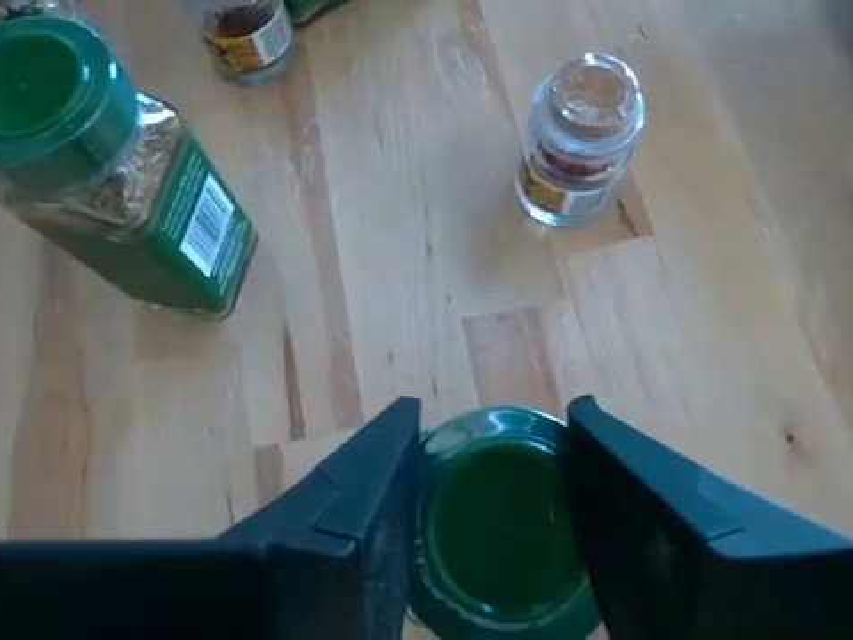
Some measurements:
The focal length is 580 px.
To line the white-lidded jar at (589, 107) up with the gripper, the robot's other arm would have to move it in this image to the left.
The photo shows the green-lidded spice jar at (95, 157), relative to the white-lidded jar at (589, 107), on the left.
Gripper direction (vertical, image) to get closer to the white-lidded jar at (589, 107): up.
